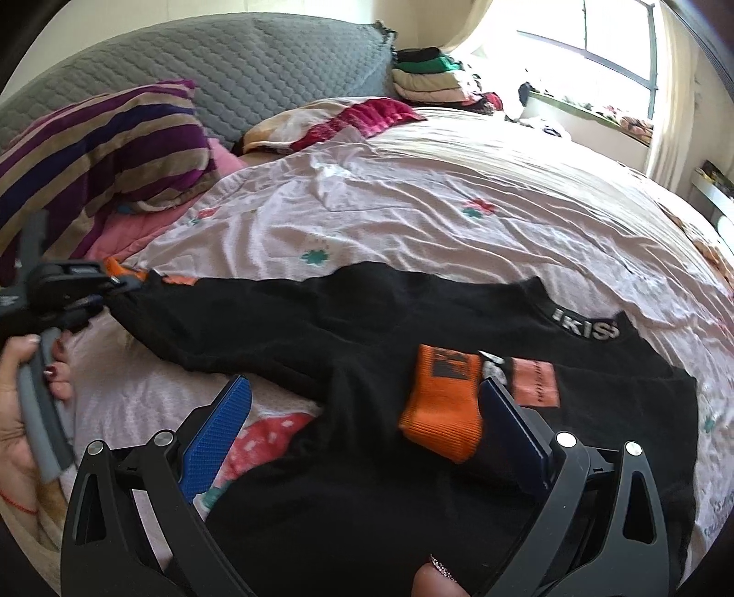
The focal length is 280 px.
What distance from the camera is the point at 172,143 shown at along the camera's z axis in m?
0.392

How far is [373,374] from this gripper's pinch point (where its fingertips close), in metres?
0.078

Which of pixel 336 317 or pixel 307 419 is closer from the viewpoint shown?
pixel 307 419

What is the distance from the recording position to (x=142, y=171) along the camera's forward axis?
365 millimetres

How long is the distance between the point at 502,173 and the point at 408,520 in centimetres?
65.4

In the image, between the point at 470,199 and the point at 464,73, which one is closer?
the point at 470,199

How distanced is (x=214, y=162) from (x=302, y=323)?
48.1 centimetres

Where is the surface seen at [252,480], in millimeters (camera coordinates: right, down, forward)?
(-68, 108, 135)

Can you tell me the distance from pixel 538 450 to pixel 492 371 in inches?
5.96

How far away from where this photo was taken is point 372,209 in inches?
16.27

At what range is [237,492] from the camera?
0.127 metres

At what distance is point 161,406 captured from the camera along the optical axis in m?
0.189

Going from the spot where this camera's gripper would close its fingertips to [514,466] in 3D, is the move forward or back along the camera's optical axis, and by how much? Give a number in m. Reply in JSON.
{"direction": "back", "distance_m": 0.060}

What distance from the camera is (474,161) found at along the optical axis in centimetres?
59.5

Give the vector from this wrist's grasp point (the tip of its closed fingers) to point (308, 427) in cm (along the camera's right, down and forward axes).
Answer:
(-3.8, 4.8, 4.3)

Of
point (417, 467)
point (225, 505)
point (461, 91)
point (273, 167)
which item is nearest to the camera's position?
point (225, 505)

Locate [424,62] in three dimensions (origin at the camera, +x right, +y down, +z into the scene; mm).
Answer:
(370, -1470, 1241)

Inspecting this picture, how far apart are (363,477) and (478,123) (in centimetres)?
135.0

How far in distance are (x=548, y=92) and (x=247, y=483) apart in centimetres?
305.3

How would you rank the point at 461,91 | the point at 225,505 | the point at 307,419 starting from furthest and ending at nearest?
the point at 461,91 → the point at 307,419 → the point at 225,505

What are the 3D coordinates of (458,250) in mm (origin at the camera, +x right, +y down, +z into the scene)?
(114, -62, 325)

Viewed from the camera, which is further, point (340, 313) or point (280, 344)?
point (340, 313)

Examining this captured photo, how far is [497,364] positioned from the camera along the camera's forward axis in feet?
0.691

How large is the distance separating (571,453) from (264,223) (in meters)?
0.425

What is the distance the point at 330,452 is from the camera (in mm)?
162

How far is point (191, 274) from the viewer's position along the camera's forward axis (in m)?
0.327

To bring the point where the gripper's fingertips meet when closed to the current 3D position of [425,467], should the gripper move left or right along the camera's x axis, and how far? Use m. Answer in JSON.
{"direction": "right", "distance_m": 0.039}
